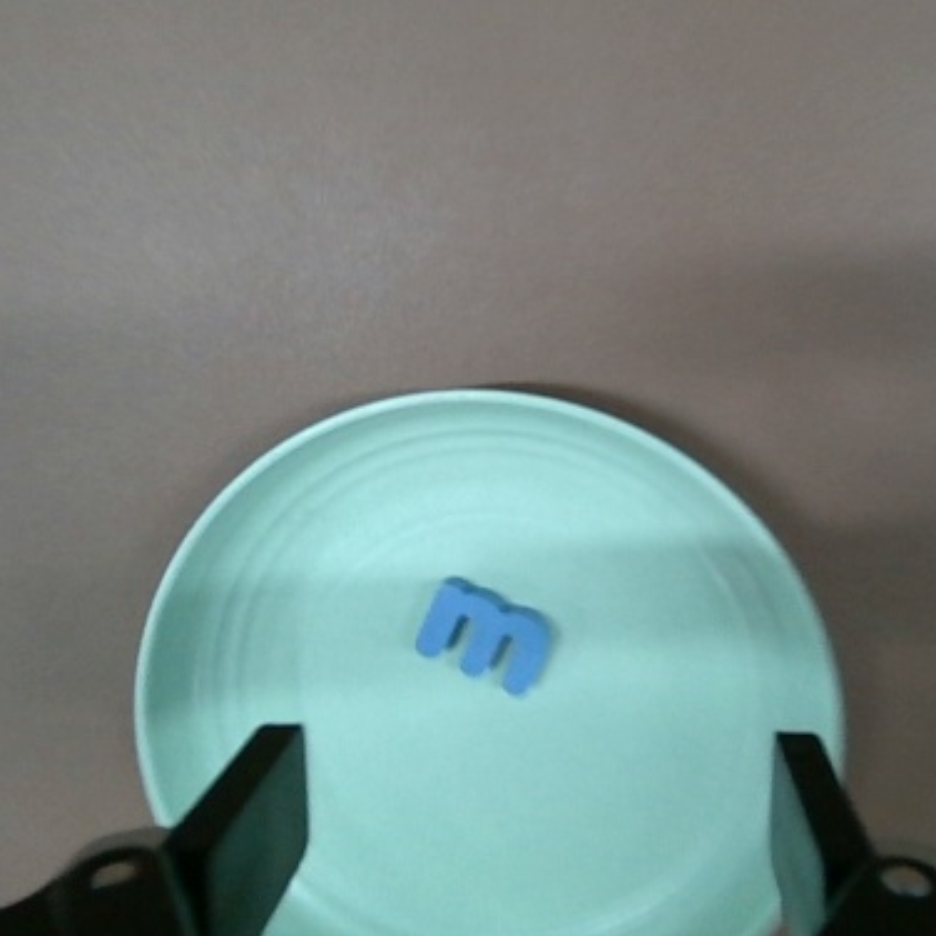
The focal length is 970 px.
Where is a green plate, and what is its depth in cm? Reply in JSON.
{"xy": [546, 852], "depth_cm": 30.0}
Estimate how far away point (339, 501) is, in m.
0.28
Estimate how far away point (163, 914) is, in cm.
10.1
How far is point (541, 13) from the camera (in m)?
0.27
